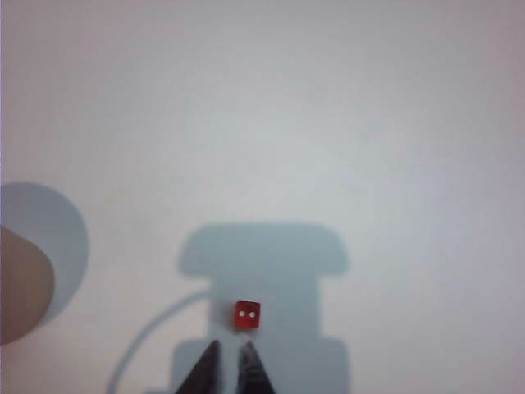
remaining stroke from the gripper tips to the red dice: 64 mm
